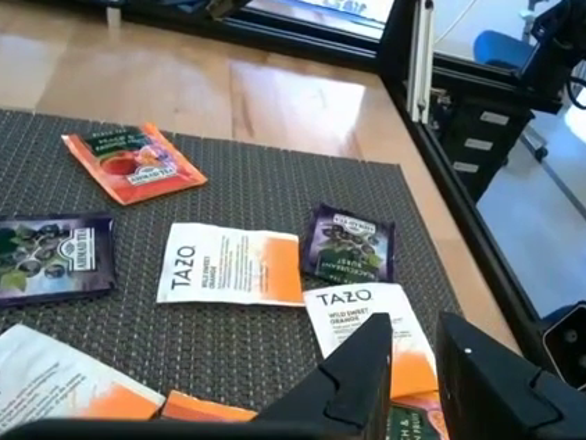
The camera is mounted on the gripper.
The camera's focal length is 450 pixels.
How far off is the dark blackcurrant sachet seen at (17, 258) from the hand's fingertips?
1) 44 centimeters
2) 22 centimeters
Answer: 2
